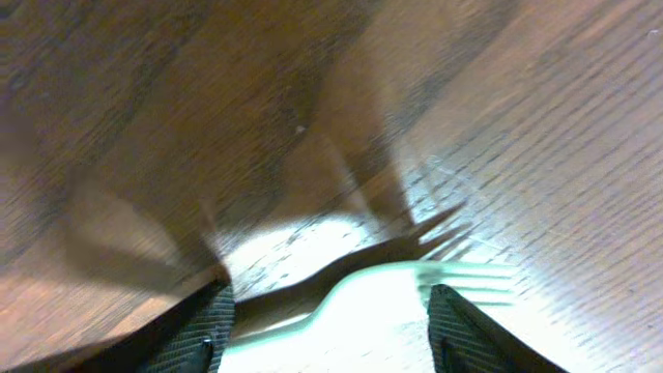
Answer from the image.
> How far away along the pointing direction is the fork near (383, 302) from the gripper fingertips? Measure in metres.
About 0.010 meters.
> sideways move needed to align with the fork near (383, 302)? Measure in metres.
0.018 meters to the right.
